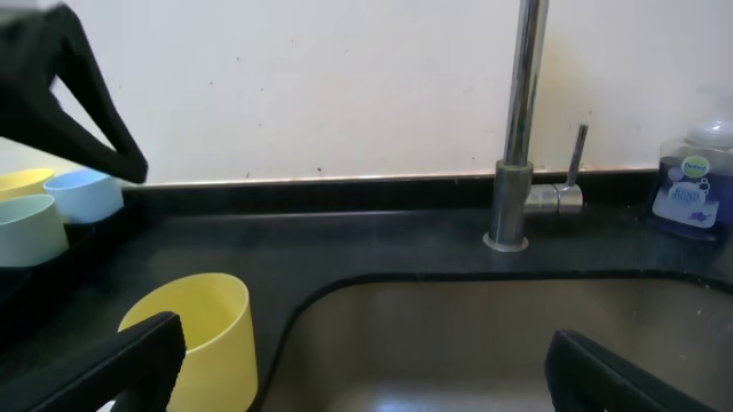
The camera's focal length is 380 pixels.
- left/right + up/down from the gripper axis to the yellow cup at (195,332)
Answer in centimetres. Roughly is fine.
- left: 12 centimetres, then down: 13 centimetres
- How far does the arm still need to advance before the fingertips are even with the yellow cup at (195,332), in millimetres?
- 115 millimetres
